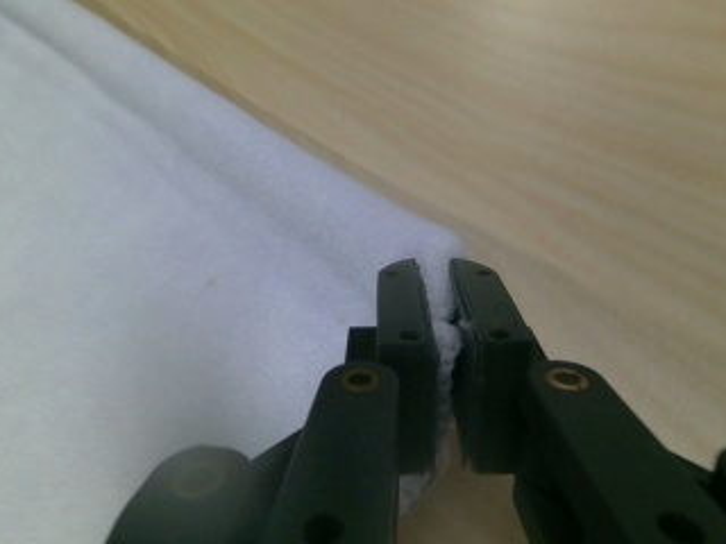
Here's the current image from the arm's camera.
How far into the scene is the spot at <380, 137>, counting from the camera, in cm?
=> 17.3 cm
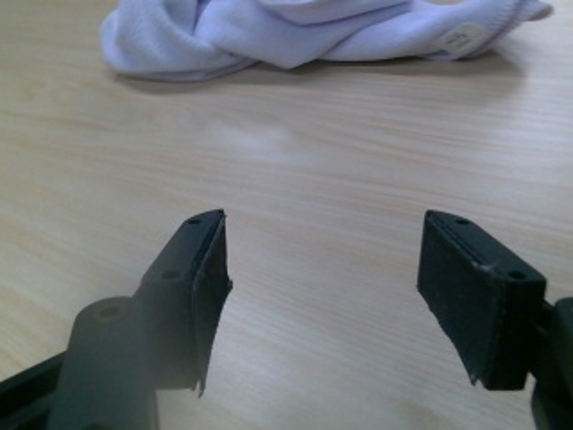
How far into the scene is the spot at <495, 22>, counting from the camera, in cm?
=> 23.3 cm
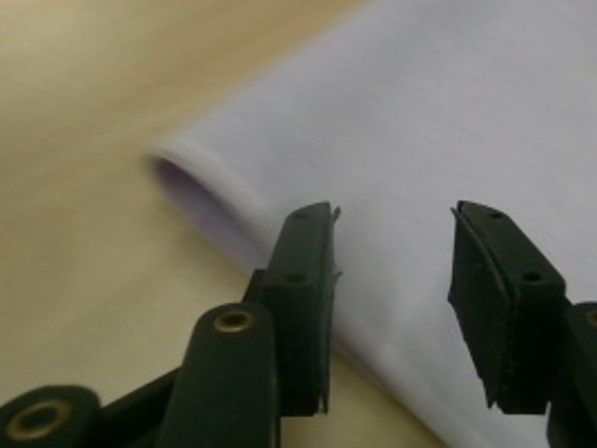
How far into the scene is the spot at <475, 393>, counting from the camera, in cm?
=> 12.5 cm
